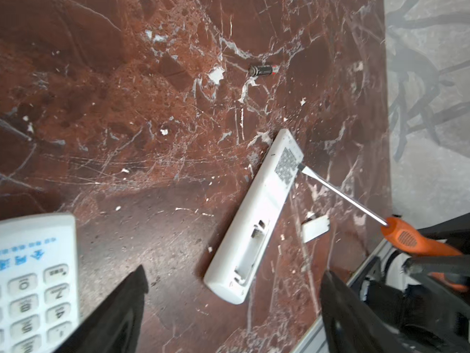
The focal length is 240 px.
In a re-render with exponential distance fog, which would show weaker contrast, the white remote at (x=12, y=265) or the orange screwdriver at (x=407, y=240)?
the orange screwdriver
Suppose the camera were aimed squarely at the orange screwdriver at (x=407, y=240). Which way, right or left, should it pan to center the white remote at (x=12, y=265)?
left
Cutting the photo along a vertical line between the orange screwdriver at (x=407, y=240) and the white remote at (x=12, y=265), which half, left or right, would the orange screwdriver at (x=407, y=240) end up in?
right
